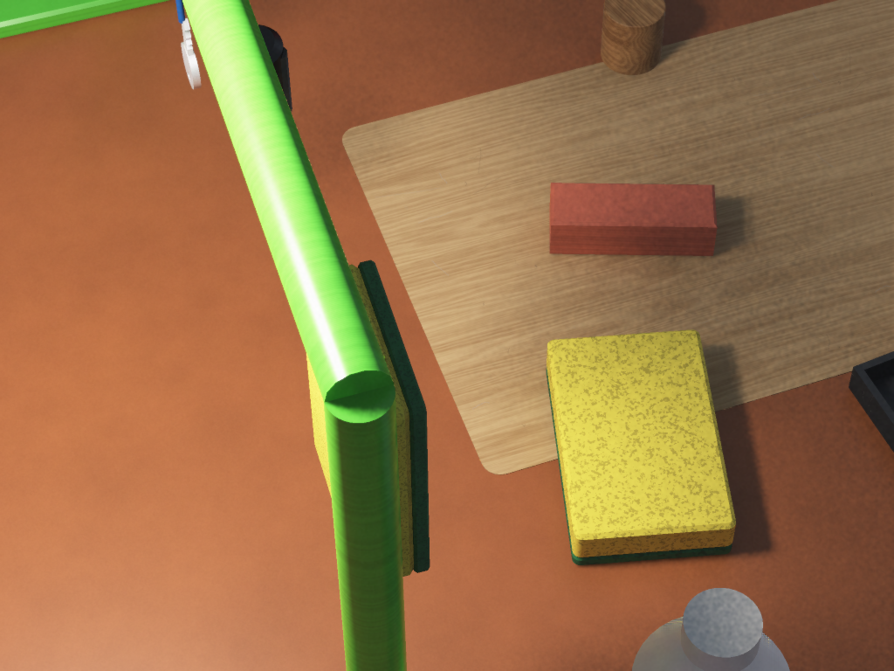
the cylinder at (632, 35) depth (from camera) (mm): 1205
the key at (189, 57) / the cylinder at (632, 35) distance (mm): 298
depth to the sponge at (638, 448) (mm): 1050
